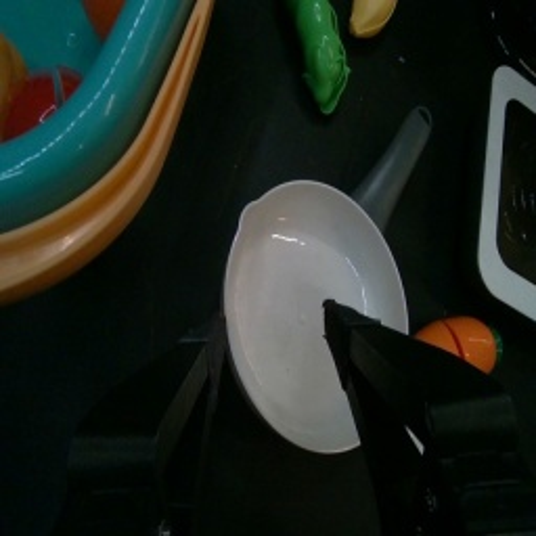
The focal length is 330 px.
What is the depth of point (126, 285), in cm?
20.9
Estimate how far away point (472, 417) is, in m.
0.07
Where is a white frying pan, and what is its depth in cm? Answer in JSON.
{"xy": [304, 283], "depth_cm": 23.0}
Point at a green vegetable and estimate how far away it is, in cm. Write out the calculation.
Location: (323, 53)
Edges: (304, 58), (345, 48)
Span in pixels = √((345 − 304)² + (58 − 48)²) = 42 px
True span ≈ 3.3 cm
Depth = focal length × true span ÷ span in pixels = 330 × 3.3 ÷ 42 = 25.9 cm
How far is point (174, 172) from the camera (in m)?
0.23
